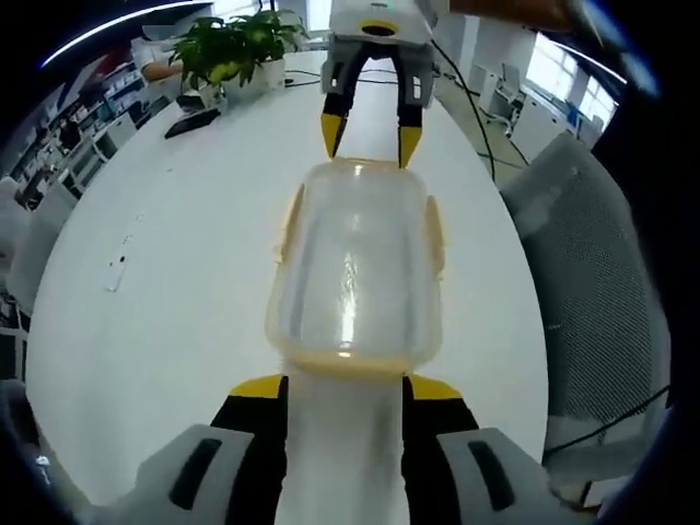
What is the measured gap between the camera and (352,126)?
0.375 meters

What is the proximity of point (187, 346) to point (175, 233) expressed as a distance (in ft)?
0.526

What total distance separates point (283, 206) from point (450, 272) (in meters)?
0.206

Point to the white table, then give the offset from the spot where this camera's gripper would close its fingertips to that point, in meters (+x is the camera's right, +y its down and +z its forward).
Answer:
(164, 295), offset (-0.208, -0.021, 0.081)

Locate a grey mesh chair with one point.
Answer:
(591,252)

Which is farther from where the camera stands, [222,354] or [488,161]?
[488,161]

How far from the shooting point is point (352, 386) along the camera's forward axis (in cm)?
17.4

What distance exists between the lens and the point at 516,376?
171 millimetres

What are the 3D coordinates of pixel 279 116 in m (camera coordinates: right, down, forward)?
(-0.145, -0.335, 0.406)

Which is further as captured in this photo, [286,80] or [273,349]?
[286,80]

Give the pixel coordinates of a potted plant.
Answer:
[235,44]

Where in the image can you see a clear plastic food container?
(357, 269)

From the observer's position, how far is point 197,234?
24.7cm

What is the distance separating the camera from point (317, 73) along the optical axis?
616 mm

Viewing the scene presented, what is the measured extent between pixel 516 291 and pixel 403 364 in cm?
16.6

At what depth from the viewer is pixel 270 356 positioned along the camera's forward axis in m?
0.184

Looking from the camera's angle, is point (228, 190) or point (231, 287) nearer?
point (231, 287)

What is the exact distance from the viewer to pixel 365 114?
0.408m

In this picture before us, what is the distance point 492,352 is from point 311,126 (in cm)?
45.4

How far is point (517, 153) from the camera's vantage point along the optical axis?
6.172 ft

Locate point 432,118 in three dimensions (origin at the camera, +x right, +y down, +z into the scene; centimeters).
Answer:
(19.9, -35.1, 42.3)
